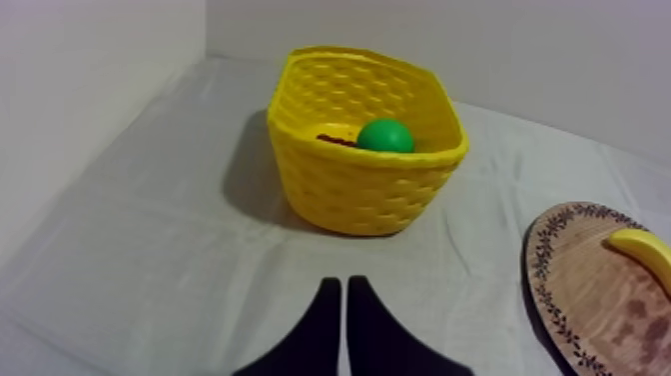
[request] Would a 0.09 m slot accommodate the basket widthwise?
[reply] no
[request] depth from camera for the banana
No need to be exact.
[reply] I'd estimate 0.37 m.
